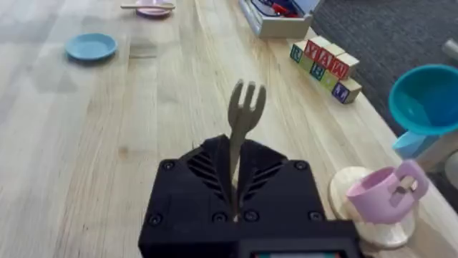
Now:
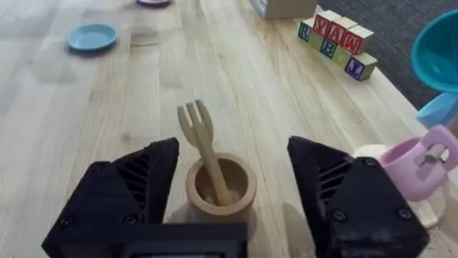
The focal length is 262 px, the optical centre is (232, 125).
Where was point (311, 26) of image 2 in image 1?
[303, 49]
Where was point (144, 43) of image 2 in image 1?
[143, 55]
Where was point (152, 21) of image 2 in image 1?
[150, 33]
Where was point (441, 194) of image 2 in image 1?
[411, 217]
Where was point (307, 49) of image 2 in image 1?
[297, 69]
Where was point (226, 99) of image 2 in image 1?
[220, 116]
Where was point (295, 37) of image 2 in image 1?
[286, 57]
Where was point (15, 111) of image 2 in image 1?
[14, 118]
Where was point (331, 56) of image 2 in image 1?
[320, 79]
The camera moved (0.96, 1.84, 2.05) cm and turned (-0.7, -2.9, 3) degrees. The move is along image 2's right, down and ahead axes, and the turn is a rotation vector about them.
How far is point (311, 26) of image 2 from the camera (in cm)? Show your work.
Match in image 1: (303, 49)
Lens distortion: small
Without the rotation = (303, 49) rotated by (0.7, 2.9, -3) degrees = (313, 40)
Disparity in y = 40 - 26 = 14 px
Pixels from centre = 40 - 125 = -85 px
Depth = (focal length * move down - pixels from centre * move ahead) / disparity = (262 * 1.84 - (-85) * 2.05) / 14 = (482.08 - (-174.25)) / 14 = 656.33 / 14 = 46.9 cm
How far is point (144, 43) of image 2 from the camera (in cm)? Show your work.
Match in image 1: (143, 55)
Lens distortion: small
Without the rotation = (143, 55) rotated by (0.7, 2.9, -3) degrees = (154, 57)
Disparity in y = 57 - 43 = 14 px
Pixels from centre = 57 - 125 = -68 px
Depth = (focal length * move down - pixels from centre * move ahead) / disparity = (262 * 1.84 - (-68) * 2.05) / 14 = (482.08 - (-139.4)) / 14 = 621.48 / 14 = 44.4 cm
